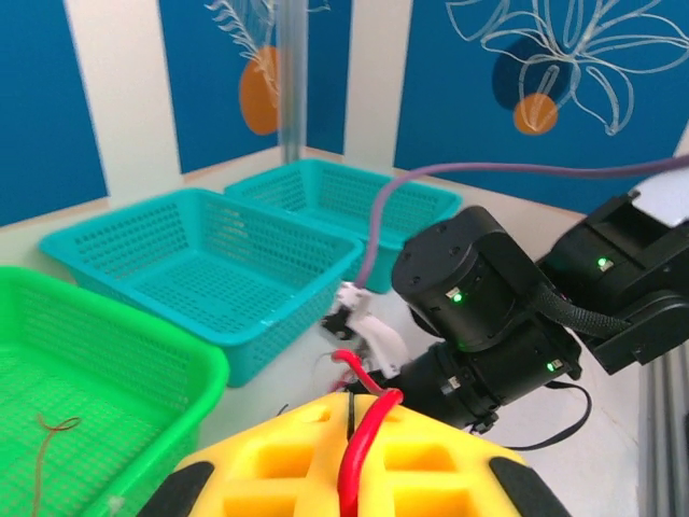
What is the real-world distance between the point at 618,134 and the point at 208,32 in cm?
62.9

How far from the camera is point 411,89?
2.394ft

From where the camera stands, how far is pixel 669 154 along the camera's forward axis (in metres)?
0.567

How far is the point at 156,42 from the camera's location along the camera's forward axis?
1.946 feet

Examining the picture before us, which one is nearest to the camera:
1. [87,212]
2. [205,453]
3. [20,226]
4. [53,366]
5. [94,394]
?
[205,453]

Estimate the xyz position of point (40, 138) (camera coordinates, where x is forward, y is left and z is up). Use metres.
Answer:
(0.507, 0.369, 0.145)

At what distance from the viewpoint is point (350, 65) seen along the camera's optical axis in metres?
0.774

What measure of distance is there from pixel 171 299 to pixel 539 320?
0.507 m

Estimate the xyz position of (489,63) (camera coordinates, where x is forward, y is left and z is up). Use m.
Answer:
(0.647, -0.222, 0.300)

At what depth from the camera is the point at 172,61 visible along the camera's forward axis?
2.043 ft

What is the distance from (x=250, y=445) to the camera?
0.069m

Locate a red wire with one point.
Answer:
[359, 447]

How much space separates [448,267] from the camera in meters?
0.224

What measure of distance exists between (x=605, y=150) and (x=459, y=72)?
250mm

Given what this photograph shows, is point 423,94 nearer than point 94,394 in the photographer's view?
No

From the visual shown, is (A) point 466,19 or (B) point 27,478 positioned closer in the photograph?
(B) point 27,478

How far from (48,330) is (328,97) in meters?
0.609

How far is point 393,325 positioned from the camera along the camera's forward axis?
0.582 metres
